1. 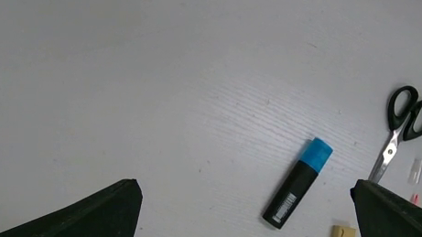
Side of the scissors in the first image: right.
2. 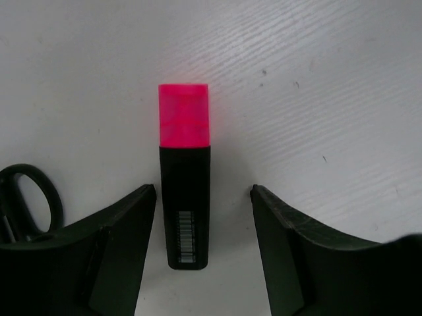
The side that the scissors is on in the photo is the left.
